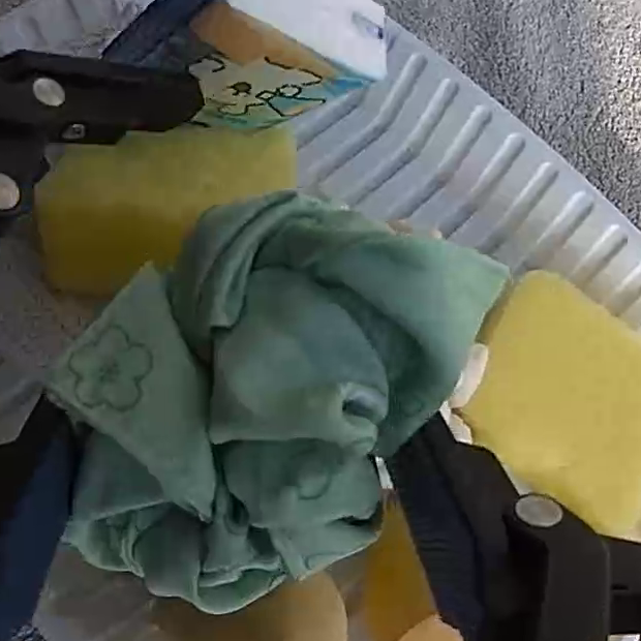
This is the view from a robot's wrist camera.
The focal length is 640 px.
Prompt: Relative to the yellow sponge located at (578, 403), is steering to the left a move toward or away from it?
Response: away from

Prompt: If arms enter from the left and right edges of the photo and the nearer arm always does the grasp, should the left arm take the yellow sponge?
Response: no

